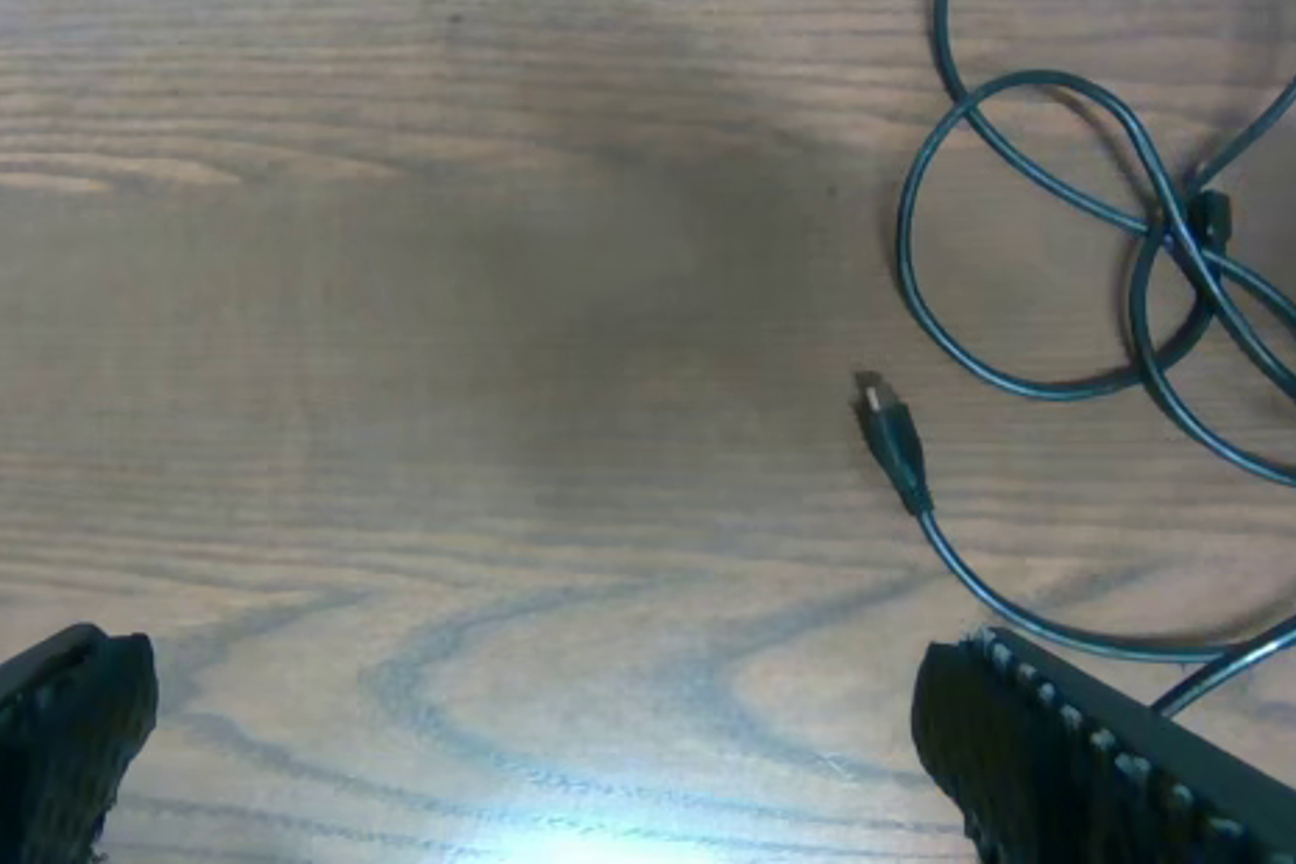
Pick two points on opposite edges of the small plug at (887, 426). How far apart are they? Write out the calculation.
Physical size: about 5.7 cm
Edges: (867, 374), (921, 512)
Size in the image = sqrt((921 - 867)^2 + (512 - 374)^2) = 148 px
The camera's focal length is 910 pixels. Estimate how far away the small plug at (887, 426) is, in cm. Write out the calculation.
Distance from the camera = focal length * physical size / size in the image = 910 * 5.7 / 148 = 35.0 cm
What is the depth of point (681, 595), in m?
0.34
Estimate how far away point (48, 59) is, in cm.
43.5
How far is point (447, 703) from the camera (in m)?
0.34
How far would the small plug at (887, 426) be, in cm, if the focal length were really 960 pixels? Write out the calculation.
Distance from the camera = focal length * physical size / size in the image = 960 * 5.7 / 148 = 37.0 cm
